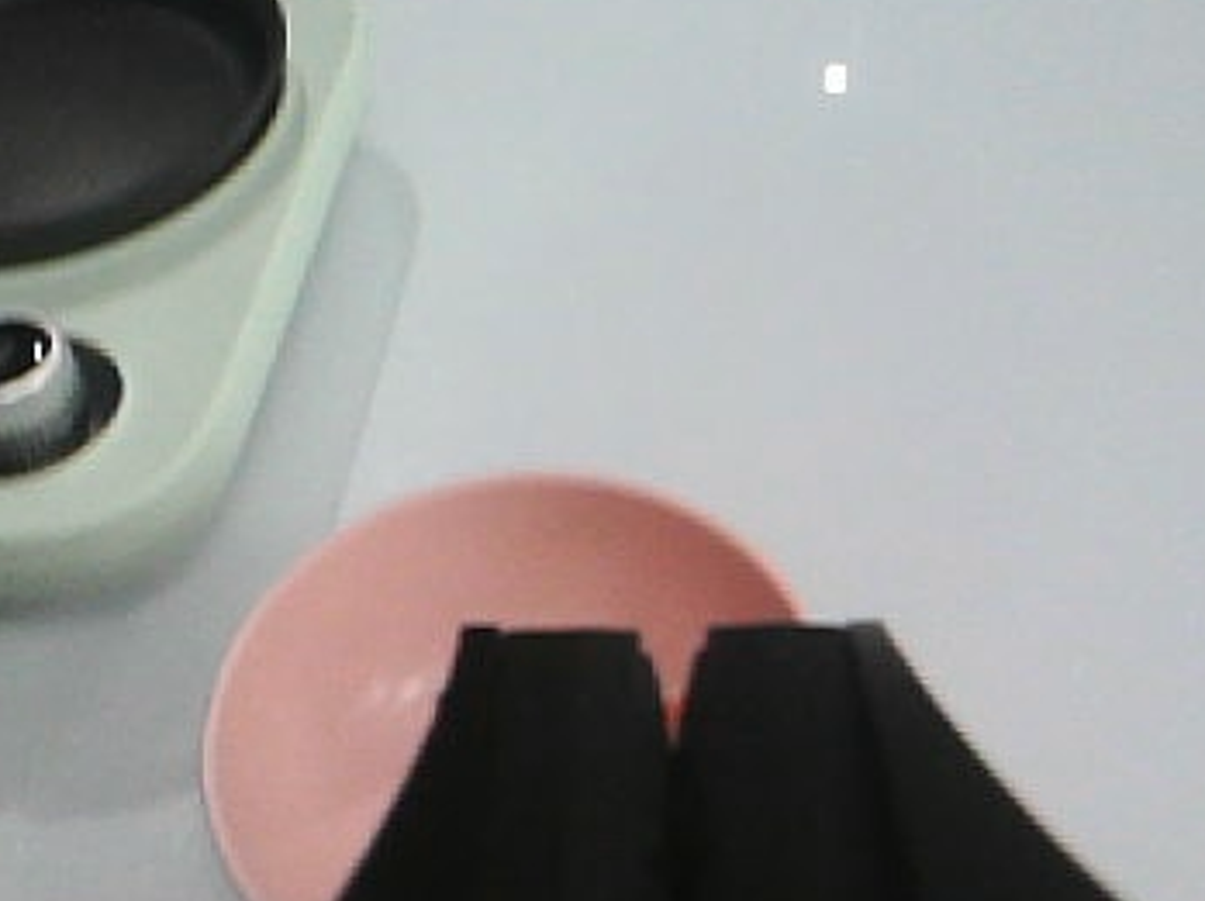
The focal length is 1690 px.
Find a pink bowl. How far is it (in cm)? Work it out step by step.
Pixel: (333, 671)
Opposite edges: (207, 807), (687, 513)
Span in pixels = √((687 - 207)² + (807 - 513)²) = 563 px
Physical span ≈ 12.6 cm
Depth = focal length × physical span / span in pixels = 1690 × 12.6 / 563 = 37.8 cm
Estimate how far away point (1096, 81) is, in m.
0.624
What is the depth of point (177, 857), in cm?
40.4
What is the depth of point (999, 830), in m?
0.089
